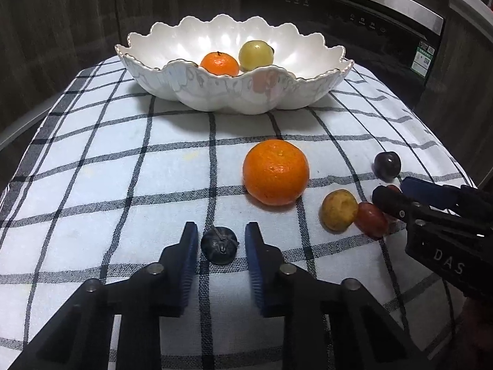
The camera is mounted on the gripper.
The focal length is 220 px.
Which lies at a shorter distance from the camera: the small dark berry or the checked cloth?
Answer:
the small dark berry
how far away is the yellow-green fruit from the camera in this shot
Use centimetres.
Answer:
approx. 24.6 centimeters
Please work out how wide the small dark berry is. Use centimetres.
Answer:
approx. 2.1 centimeters
